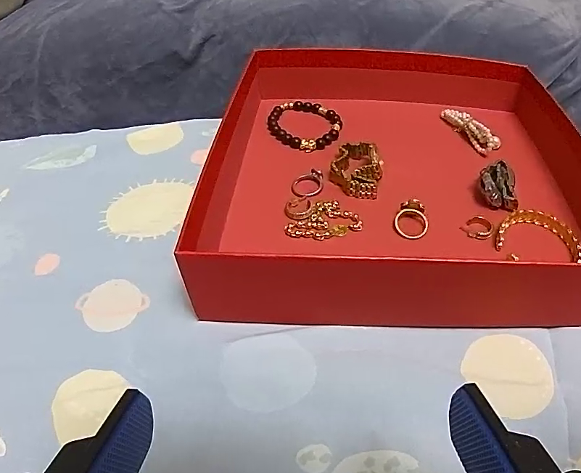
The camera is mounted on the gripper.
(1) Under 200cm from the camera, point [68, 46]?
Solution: yes
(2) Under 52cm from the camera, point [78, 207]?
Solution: yes
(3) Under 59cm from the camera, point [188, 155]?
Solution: yes
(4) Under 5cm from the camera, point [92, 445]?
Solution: no
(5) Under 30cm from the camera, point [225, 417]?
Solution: yes
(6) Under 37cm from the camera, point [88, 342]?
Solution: yes
